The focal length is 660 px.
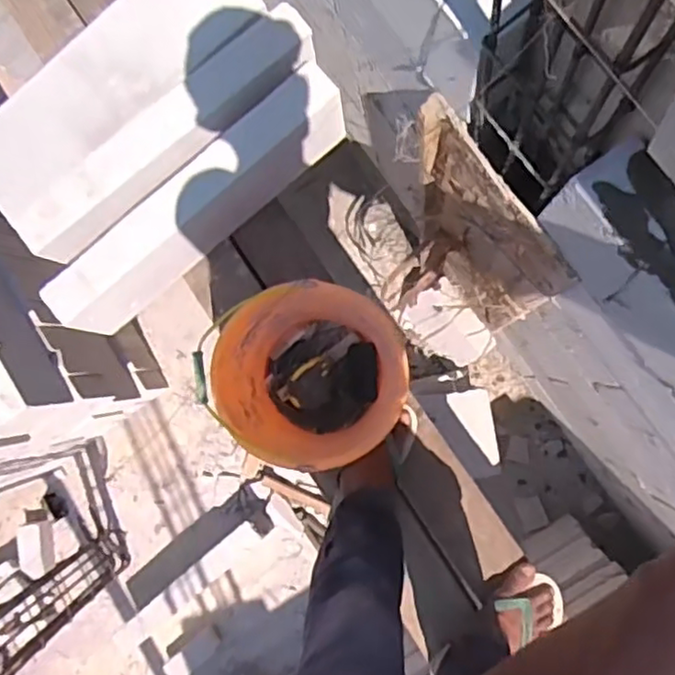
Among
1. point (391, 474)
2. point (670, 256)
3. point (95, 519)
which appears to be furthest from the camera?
point (95, 519)

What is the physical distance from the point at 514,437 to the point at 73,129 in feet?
4.84

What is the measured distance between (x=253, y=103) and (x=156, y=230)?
27.3cm

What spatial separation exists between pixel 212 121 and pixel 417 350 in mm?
1075

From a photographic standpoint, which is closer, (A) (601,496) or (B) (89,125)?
(B) (89,125)

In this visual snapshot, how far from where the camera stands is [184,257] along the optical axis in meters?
1.21

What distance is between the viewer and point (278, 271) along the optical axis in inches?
50.49

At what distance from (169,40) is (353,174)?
3.222ft

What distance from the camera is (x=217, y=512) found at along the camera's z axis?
2.05 m

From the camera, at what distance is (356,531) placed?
0.96 metres

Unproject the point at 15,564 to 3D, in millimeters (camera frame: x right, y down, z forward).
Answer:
(-986, 693, 1994)

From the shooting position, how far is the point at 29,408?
1.40 meters

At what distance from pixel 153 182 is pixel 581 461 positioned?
1.46 meters

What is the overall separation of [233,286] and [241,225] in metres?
0.12

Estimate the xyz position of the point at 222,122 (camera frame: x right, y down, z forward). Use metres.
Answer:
(-0.194, -0.363, 1.097)

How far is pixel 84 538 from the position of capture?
2.06 meters

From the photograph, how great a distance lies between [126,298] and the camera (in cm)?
115.4

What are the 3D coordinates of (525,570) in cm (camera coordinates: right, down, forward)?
(32.2, 39.9, 115.0)

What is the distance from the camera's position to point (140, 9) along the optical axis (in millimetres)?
1139

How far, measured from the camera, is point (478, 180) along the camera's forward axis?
2.949 feet

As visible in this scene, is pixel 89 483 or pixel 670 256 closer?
pixel 670 256

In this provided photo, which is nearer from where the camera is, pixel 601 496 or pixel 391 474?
pixel 391 474

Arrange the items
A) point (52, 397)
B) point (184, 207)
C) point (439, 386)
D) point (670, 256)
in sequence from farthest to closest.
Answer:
point (439, 386), point (52, 397), point (184, 207), point (670, 256)
